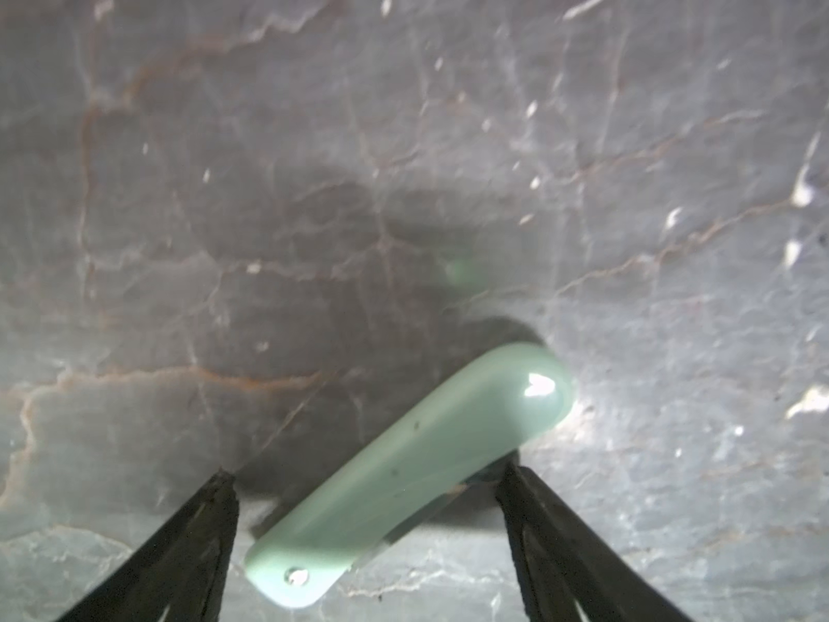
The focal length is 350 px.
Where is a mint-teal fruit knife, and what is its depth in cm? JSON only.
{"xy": [504, 400], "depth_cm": 8.1}
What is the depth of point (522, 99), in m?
0.075
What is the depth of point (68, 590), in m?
0.109
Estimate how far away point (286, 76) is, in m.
0.075
